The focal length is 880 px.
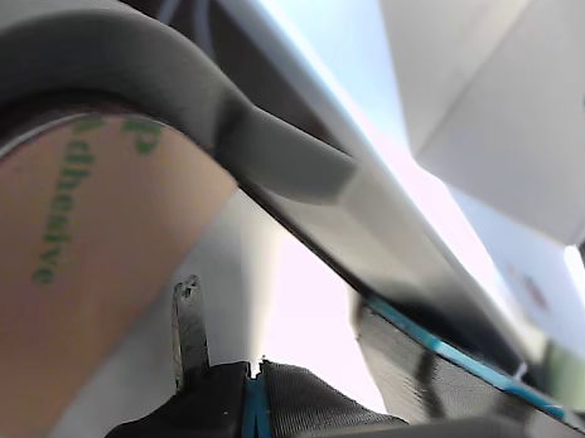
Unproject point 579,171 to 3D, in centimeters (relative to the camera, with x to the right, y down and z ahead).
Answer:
(10.1, -1.7, 29.5)

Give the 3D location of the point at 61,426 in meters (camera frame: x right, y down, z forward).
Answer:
(-0.031, 0.028, 0.110)

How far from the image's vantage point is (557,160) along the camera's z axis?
11.84 inches

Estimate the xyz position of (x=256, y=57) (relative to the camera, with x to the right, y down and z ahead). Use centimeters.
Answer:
(-1.1, -5.0, 26.8)

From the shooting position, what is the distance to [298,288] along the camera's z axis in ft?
0.442

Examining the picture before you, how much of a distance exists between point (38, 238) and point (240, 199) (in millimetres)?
32

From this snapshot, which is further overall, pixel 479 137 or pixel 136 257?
pixel 479 137

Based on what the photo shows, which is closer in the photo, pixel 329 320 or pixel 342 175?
pixel 342 175

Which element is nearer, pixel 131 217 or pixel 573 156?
pixel 131 217

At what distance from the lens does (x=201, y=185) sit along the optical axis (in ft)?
0.359

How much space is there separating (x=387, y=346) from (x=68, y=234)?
0.195ft

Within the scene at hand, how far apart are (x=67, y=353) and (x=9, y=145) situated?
0.030 m

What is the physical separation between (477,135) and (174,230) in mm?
228

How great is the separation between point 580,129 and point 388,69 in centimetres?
7.5

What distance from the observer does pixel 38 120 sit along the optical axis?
0.090 meters

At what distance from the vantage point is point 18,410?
10.2 centimetres

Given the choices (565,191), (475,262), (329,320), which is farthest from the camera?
(475,262)

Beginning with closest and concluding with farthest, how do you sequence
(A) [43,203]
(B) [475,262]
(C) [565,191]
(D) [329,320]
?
(A) [43,203] → (D) [329,320] → (C) [565,191] → (B) [475,262]

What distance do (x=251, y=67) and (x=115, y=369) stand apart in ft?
0.556

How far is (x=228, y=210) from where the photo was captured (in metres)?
0.116

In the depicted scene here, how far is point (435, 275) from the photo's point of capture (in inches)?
5.20

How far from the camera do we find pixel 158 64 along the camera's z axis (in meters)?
0.105

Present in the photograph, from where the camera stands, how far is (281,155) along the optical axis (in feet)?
0.369
